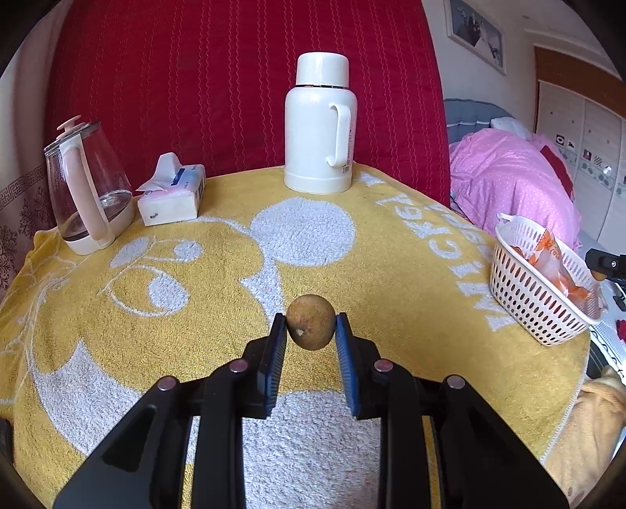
pixel x=414, y=344 observed depth (centimeters) ... 17.3
estimated depth of pixel x=453, y=244 (centimeters) ... 28.2
depth at pixel x=308, y=313 (centimeters) ... 11.0
nearer item, pixel x=224, y=198 vs pixel x=459, y=426 ... pixel x=459, y=426
depth to pixel x=292, y=413 (centimeters) ... 13.1
pixel x=152, y=191 camera depth (centimeters) ... 28.5
